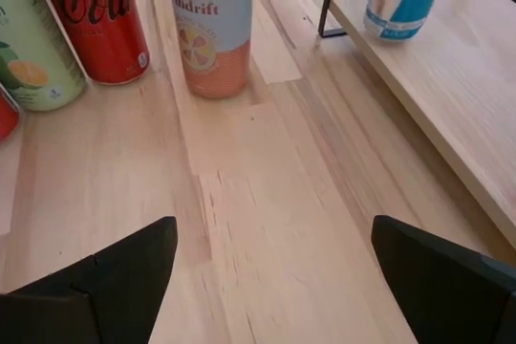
Would a coin placed midway between the green calamansi can at (x=10, y=30) and the red Coca-Cola can at (x=101, y=23) be on the right of the red Coca-Cola can at (x=101, y=23) in the photo?
No.
If the aim is to nudge the red Coca-Cola can at (x=101, y=23) so it ends up further from the orange Spindrift can at (x=214, y=20), should the gripper contact the red Coca-Cola can at (x=101, y=23) on its left or right side from the camera's perspective?
Right.
With image x growing to the right, if the target is the orange Spindrift can at (x=214, y=20) and the gripper is at the green calamansi can at (x=10, y=30), is the error (target x minus gripper x) positive or negative?
Positive.
